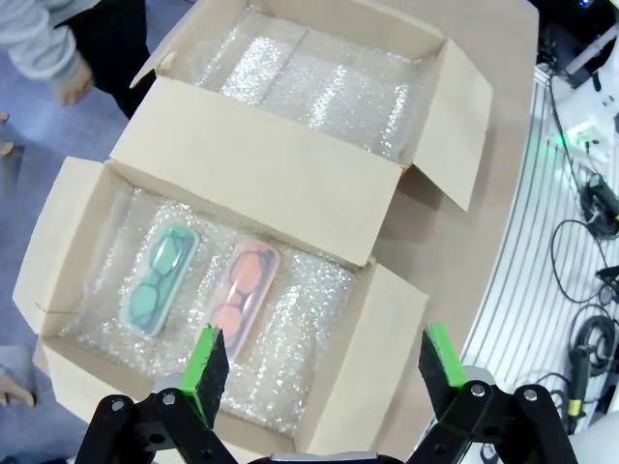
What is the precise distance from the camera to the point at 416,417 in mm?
444

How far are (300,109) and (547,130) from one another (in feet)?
2.171

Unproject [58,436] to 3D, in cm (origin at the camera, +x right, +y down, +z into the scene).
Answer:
(-115.1, 91.4, 111.9)

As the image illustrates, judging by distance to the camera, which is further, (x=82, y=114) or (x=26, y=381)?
(x=82, y=114)

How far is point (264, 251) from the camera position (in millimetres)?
471

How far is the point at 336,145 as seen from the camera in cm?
40.2

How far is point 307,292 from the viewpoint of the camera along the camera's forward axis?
1.526 feet

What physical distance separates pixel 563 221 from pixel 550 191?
0.254 feet

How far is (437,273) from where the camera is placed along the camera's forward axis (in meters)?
0.483

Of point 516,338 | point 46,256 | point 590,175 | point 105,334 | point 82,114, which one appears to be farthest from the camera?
point 82,114

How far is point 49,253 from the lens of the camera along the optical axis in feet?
1.214

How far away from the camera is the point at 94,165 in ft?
1.265

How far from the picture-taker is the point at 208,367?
114mm

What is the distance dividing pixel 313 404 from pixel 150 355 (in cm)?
23.5

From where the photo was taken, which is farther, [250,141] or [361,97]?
[361,97]

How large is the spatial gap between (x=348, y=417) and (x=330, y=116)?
15.97 inches

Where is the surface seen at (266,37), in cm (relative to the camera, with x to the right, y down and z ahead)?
(-7.3, -34.0, 52.7)

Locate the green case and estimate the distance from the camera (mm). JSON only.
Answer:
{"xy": [162, 279], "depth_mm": 441}
